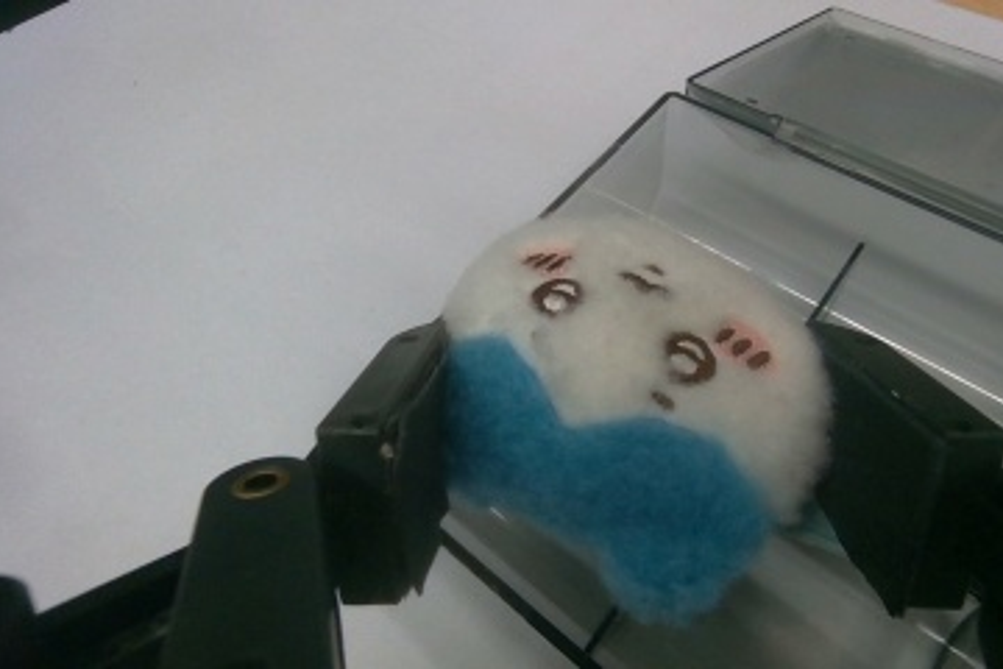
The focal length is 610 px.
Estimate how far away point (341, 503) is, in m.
0.07
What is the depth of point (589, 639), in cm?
13.4
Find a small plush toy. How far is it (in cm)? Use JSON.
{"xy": [639, 402], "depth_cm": 6.7}
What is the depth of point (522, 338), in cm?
7.3
